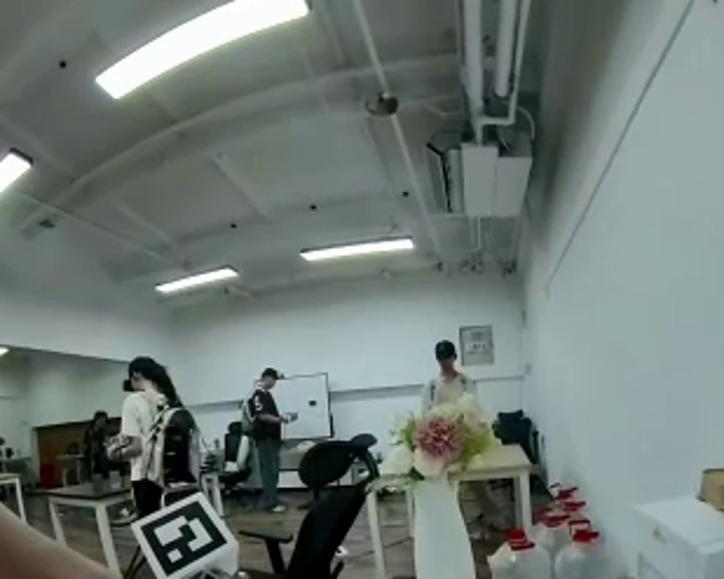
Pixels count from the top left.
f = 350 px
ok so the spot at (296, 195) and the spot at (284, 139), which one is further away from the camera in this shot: the spot at (296, 195)
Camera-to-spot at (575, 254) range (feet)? 7.0 feet
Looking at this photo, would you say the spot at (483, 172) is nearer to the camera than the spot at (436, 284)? yep
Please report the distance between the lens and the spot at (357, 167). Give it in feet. 13.5 feet
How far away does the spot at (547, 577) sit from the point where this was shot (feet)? 3.4 feet
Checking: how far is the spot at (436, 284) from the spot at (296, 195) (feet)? 7.9 feet
